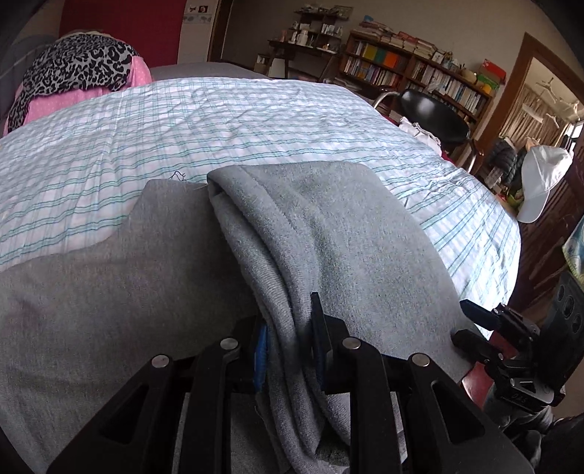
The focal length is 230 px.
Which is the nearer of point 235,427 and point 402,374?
point 402,374

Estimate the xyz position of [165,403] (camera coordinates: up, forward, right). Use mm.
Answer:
(-48, 45, -36)

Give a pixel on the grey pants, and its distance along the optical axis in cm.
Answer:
(330, 234), 15.4 cm

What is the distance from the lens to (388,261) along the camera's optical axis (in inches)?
6.40

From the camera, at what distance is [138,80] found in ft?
1.974

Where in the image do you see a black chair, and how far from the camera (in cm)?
[434, 112], 93.7 cm

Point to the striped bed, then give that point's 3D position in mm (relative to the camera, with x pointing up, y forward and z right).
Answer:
[181, 138], at (158, 310, -175)

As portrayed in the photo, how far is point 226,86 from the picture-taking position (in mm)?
502

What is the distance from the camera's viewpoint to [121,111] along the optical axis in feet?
1.112

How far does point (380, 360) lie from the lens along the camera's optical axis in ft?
0.210

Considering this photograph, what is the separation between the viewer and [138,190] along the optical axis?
21.3 centimetres

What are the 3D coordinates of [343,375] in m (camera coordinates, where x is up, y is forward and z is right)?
(-0.046, 0.064, 0.017)

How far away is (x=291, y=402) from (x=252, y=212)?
0.319 feet

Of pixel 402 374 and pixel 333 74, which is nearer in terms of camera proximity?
pixel 402 374

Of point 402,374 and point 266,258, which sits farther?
point 266,258

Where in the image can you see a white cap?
(541,183)

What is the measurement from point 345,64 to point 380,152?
2.445 meters

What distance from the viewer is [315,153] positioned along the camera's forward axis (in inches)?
14.17

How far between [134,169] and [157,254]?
0.538ft

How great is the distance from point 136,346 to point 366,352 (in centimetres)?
13.4

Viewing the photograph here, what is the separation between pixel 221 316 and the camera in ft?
0.443
